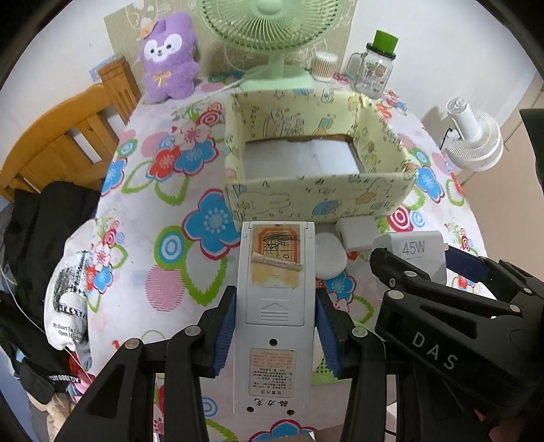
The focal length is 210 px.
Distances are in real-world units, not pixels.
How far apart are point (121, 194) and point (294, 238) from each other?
0.306m

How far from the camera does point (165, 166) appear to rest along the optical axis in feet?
0.944

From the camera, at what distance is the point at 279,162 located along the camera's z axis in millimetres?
284

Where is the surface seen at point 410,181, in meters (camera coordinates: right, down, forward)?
(0.141, -0.058, 0.176)

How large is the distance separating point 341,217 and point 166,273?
0.727 ft

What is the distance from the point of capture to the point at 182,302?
0.714 ft

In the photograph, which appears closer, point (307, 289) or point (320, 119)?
point (307, 289)

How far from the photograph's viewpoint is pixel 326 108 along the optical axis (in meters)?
0.247

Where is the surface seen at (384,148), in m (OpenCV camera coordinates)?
(0.139, -0.111, 0.219)

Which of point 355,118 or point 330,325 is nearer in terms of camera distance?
point 330,325

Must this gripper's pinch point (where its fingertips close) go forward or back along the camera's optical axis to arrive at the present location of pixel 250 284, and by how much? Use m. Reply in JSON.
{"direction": "back", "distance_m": 0.020}

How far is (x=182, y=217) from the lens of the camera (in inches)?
10.07

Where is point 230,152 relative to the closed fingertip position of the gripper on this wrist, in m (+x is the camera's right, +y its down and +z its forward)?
(-0.039, -0.112, 0.044)

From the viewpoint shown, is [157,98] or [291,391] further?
[157,98]

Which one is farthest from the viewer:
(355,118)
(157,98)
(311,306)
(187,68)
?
(157,98)

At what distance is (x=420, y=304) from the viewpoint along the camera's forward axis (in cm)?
6.5

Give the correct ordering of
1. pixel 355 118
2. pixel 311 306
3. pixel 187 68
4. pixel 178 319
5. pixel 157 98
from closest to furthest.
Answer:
pixel 311 306 < pixel 178 319 < pixel 355 118 < pixel 187 68 < pixel 157 98

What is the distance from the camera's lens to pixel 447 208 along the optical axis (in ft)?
0.932

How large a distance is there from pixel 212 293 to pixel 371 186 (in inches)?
7.93

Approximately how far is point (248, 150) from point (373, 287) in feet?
0.835

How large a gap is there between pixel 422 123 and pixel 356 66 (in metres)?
0.516

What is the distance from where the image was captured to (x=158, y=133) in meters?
0.317

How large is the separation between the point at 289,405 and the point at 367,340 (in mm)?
61

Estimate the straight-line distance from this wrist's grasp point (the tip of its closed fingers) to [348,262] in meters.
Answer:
0.145

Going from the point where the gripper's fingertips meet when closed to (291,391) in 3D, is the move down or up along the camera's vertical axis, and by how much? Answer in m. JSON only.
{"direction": "down", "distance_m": 0.048}

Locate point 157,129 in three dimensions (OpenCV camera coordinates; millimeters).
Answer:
(-229, -211, 322)

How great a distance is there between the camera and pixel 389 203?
217mm
